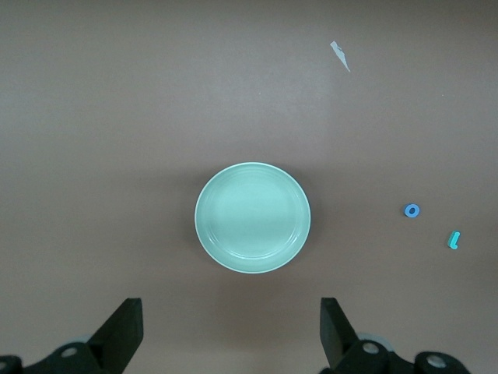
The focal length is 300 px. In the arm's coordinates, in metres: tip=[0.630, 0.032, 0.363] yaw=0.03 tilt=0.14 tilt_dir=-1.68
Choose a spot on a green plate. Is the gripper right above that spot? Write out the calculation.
Green plate: at (253, 216)
Going straight down, the gripper lands at: (249, 177)
Offset right in the picture ≈ 0.005 m
Offset up in the picture ≈ -0.069 m
Picture right, in the arm's axes = (cos(yaw), sin(yaw)) = (cos(0.03), sin(0.03)) = (1.000, 0.030)
Picture up, in the arm's axes = (-sin(yaw), cos(yaw)) = (-0.030, 1.000)
Move = offset right × picture right + offset up × picture up = 0.005 × (1.000, 0.030) + (-0.069) × (-0.030, 1.000) = (0.007, -0.069) m
New position = tip + move = (0.630, 0.032) + (0.007, -0.069) = (0.637, -0.037) m
Length of the move = √(0.007² + (-0.069)²) = 0.069 m
Lined up (within 0.02 m)? 0.069 ≥ 0.02, so no
